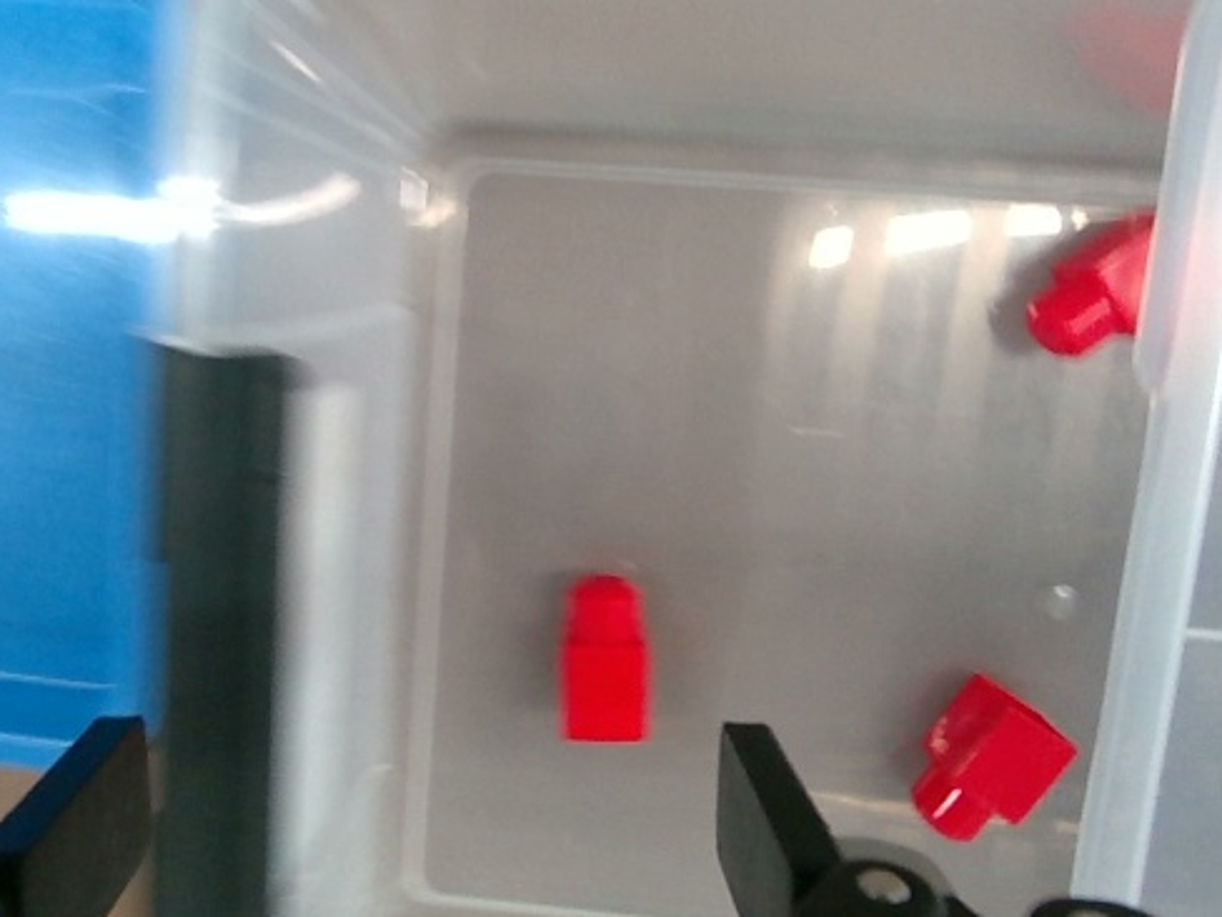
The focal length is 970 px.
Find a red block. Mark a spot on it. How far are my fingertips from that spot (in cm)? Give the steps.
Where the fingertips would meet: at (432, 778), depth ≈ 16.4 cm
Red block: at (995, 750), depth ≈ 35.6 cm
Ahead = object depth - fingertip depth = 35.6 - 16.4 = 19.2 cm
Right of the fingertips ≈ 19.6 cm
Down from the fingertips ≈ 6.3 cm
Distance = sqrt(ahead^2 + right^2 + down^2) = sqrt(19.2^2 + 19.6^2 + 6.3^2) = 28.2 cm
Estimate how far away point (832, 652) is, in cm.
38.7
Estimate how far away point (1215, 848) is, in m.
0.38
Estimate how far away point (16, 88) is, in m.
0.38
